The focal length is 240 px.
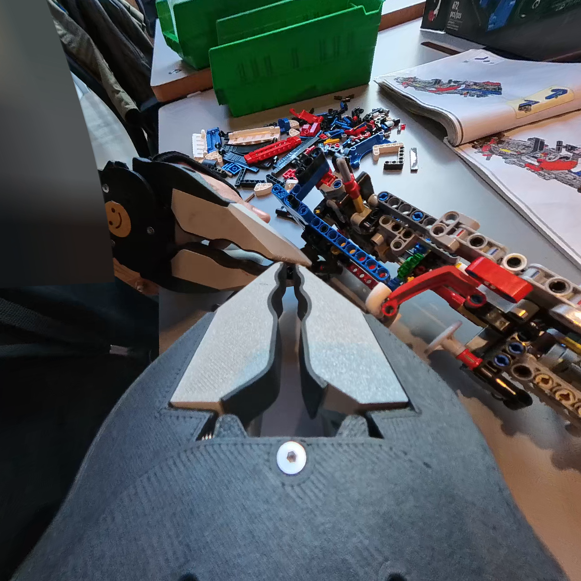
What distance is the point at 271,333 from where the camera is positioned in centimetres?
8.6

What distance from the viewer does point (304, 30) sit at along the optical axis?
37.7 cm

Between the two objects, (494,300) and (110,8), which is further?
(110,8)

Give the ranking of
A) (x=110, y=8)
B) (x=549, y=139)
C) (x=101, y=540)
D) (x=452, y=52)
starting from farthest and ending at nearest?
1. (x=110, y=8)
2. (x=452, y=52)
3. (x=549, y=139)
4. (x=101, y=540)

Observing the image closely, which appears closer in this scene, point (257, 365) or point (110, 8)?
point (257, 365)

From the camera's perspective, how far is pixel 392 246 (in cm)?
14.3

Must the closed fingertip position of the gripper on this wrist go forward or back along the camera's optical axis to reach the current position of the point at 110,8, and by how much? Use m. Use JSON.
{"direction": "forward", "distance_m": 0.632}

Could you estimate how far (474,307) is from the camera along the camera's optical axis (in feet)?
0.399

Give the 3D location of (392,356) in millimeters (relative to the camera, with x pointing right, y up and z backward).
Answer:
(33, -21, -78)

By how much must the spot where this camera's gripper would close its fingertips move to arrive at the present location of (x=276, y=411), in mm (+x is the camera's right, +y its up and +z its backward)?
(-10, -105, -29)

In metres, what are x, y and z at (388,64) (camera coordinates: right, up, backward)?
(0.196, 0.451, -0.487)

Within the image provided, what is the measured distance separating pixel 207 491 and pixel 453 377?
18.6 centimetres

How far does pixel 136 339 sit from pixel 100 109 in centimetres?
346.3

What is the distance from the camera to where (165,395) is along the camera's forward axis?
0.065 m

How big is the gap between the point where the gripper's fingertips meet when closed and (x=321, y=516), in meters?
0.123

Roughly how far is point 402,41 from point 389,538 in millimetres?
809

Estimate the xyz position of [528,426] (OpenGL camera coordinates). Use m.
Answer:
(0.148, -0.085, -0.152)

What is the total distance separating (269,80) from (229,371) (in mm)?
530

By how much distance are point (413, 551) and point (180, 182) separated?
0.184 meters

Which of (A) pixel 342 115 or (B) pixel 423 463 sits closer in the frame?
(B) pixel 423 463

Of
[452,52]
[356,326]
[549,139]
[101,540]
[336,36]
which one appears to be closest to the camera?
[101,540]

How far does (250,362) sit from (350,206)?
0.120 m

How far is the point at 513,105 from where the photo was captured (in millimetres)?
292

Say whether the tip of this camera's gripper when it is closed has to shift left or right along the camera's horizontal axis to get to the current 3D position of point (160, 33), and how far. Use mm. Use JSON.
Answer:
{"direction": "left", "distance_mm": 497}

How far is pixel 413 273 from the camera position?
15.0 cm

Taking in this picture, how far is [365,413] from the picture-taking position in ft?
0.206

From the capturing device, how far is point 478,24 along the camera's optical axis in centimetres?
45.3
